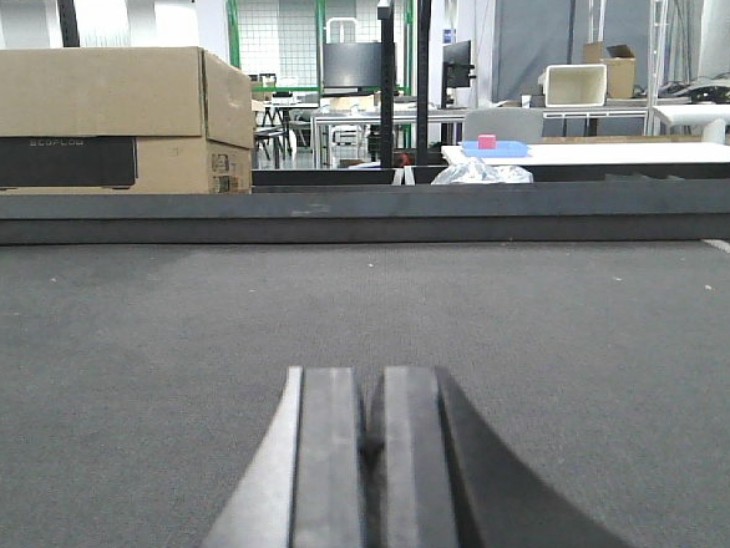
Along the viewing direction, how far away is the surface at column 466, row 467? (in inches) 3.3 inches
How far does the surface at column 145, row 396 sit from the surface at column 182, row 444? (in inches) 3.3 inches
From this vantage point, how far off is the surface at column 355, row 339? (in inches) 23.8 inches
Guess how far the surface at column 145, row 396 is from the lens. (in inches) 19.9 inches
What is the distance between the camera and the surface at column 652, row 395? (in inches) 19.3 inches
